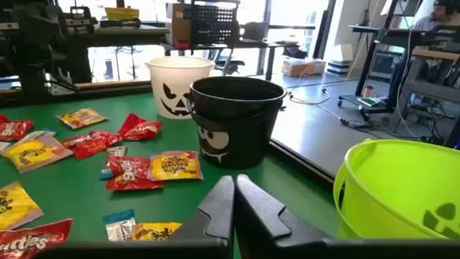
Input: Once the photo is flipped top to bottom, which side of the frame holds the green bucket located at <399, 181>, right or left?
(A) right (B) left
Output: A
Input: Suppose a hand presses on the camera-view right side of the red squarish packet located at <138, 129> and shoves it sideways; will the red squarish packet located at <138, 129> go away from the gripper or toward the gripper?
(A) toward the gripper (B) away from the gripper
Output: B
